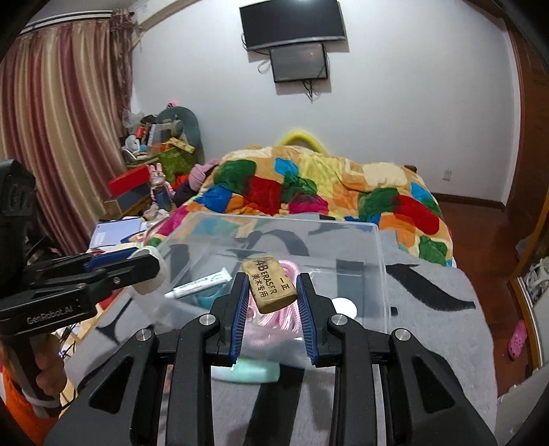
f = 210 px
Q: Is the point at (x=447, y=222) in front of the point at (x=140, y=120), as seen from the camera?
A: yes
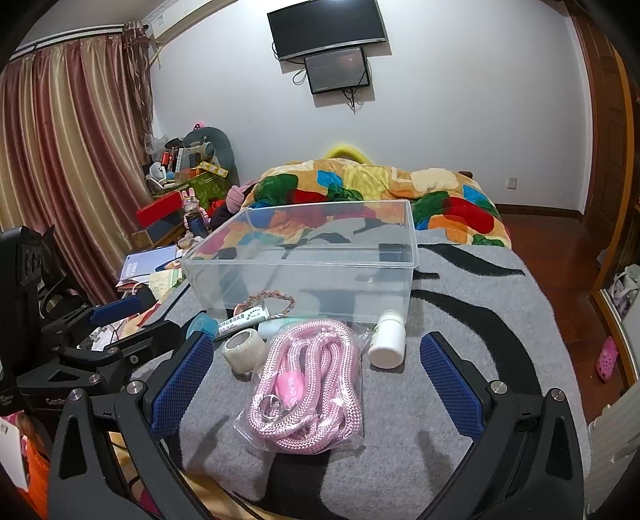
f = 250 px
Q: Is the point at (x=247, y=139) in front of the point at (x=221, y=301), as seen from the camera?
A: no
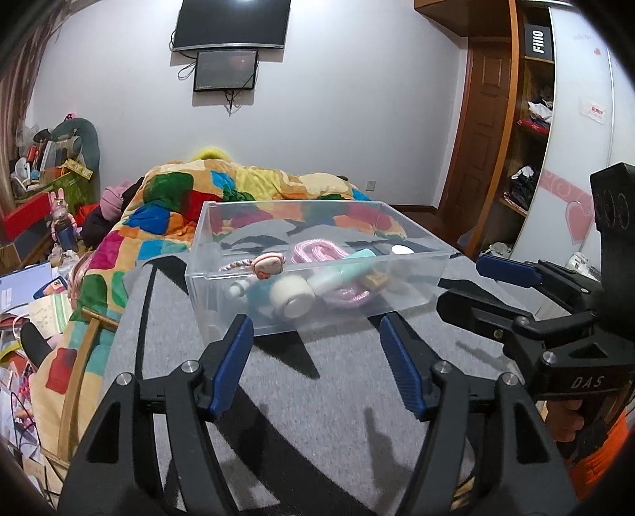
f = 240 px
Q: Is the point at (x=342, y=172) in front of the point at (x=135, y=283), as seen from the camera?
A: no
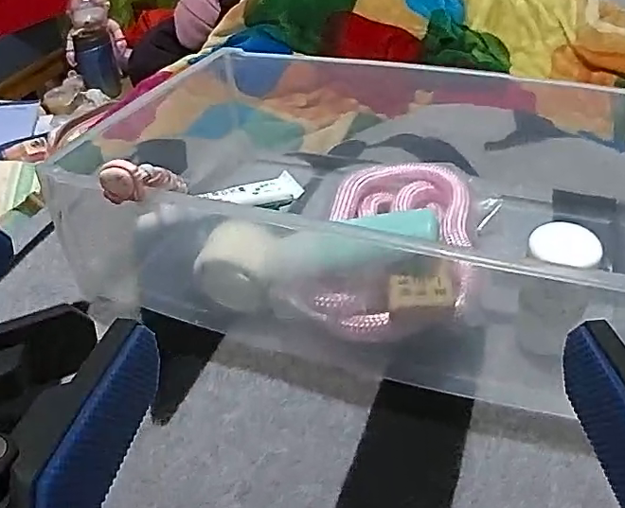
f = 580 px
Q: Is the point at (x=93, y=32) in front of the point at (x=383, y=374), as seen from the camera?
A: no
